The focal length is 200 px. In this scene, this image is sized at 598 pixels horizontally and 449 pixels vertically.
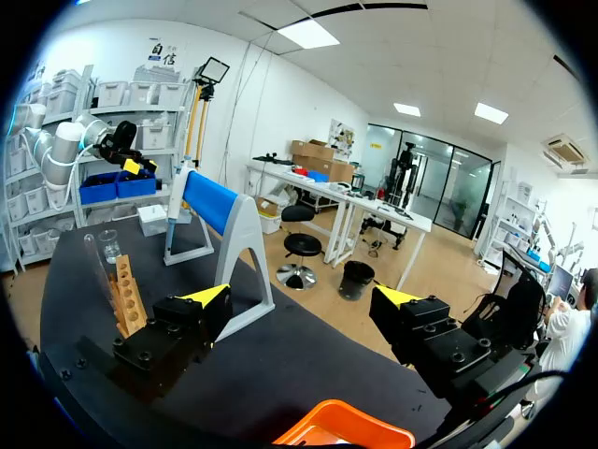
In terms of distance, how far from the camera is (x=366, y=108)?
4715 millimetres

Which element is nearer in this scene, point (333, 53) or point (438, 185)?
point (333, 53)

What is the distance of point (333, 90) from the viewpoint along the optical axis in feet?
12.116

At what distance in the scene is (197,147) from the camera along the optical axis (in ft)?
5.947

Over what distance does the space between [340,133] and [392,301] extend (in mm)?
4940

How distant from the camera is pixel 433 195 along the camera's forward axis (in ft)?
15.049

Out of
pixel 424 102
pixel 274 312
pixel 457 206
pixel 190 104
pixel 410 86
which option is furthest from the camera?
pixel 457 206

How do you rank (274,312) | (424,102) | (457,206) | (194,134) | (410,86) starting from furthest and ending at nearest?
(457,206) → (424,102) → (410,86) → (194,134) → (274,312)

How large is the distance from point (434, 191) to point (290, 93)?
4411 mm

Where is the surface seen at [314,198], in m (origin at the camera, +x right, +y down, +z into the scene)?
(0.197, -0.354, 3.446)

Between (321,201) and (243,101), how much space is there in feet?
7.081

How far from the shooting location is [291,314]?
407mm

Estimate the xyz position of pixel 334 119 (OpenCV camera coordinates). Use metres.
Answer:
(0.712, -2.297, 4.107)

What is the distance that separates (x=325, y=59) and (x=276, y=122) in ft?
4.499

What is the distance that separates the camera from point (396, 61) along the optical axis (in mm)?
1805

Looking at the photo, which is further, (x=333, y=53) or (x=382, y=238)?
(x=382, y=238)

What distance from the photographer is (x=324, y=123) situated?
12.953ft

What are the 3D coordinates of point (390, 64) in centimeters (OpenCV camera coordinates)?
(123.4, -219.6, 194.6)

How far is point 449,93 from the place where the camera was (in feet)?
6.462

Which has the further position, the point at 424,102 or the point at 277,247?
the point at 424,102

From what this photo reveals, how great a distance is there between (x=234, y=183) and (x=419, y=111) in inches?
165.60

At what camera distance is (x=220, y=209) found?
0.955 ft

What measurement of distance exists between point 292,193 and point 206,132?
5.613ft
